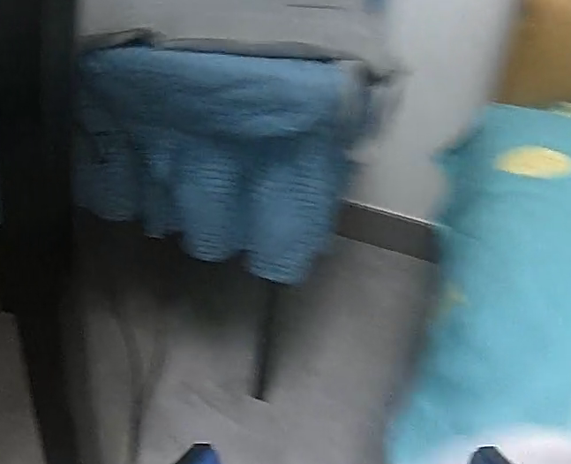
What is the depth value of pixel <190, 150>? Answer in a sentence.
Its depth is about 678 mm.
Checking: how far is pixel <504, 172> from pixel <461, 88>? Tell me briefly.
Close to 415 mm.
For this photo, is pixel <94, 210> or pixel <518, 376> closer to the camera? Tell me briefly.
pixel <518, 376>
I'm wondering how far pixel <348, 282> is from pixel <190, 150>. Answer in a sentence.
It's about 472 mm.
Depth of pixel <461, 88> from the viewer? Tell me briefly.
Somewhere near 980 mm.
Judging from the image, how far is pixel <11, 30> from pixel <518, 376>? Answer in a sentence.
It comes to 366 mm.
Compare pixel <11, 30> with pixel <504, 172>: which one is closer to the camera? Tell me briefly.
Should be pixel <11, 30>.
